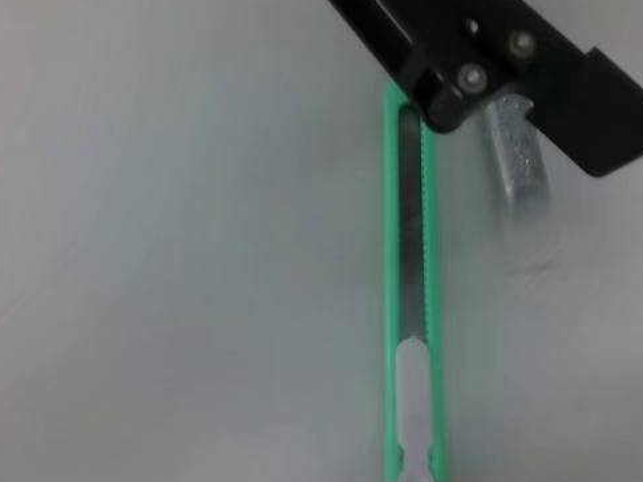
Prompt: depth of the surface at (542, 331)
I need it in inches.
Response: I'd say 8.6 in.

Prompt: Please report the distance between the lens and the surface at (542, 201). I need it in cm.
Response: The depth is 22.8 cm.

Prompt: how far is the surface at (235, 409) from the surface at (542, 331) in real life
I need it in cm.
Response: That's roughly 8.6 cm.

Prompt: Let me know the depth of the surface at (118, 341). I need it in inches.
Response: Maybe 9.0 in.

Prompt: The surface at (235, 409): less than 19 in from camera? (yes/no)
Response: yes

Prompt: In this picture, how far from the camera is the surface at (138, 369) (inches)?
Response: The depth is 8.9 in.

